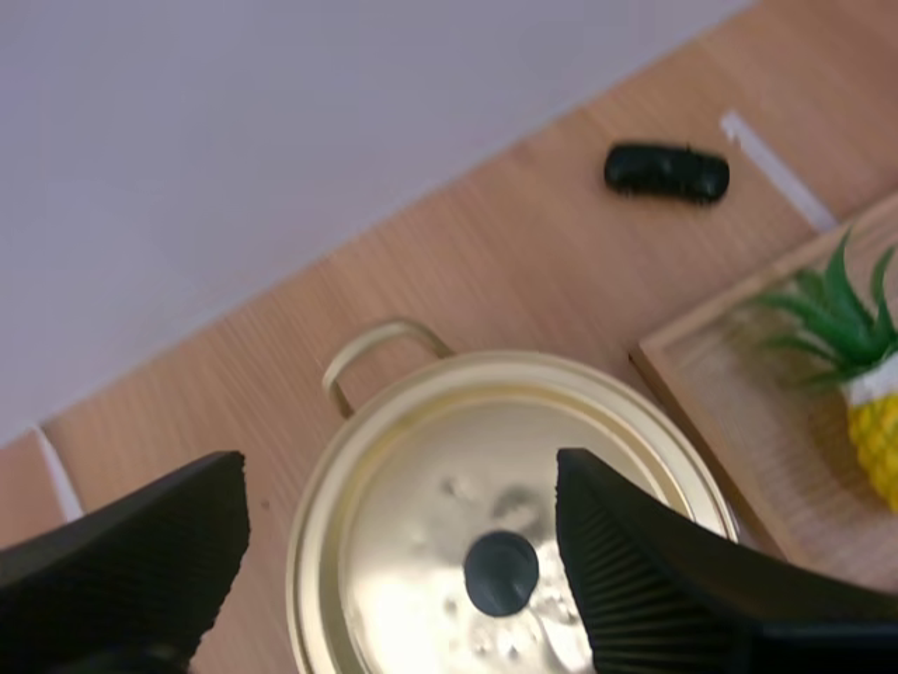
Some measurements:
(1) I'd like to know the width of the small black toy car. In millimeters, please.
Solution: It's about 26 millimeters across.
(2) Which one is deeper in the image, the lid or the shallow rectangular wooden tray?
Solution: The shallow rectangular wooden tray, it's more distant.
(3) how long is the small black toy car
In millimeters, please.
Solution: My estimate is 67 millimeters.
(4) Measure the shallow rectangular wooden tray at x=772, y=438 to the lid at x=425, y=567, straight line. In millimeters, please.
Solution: Around 179 millimeters.
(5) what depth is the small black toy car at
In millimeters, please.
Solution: 297 millimeters, roughly.
